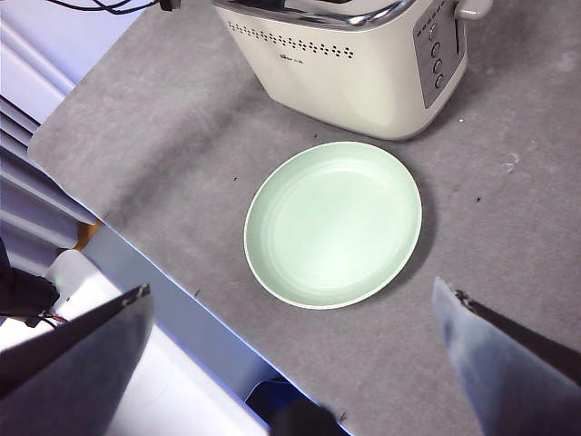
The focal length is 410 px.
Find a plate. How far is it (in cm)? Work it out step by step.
Location: (334, 223)
Endpoints: (244, 225), (420, 225)
Apparent span = 420 − 244 = 176 px
Real span ≈ 19.7 cm
Distance = focal length × real span / apparent span = 410 × 19.7 / 176 = 45.9 cm
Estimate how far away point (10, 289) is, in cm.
49.9
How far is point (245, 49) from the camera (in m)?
0.48
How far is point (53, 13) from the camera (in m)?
1.27
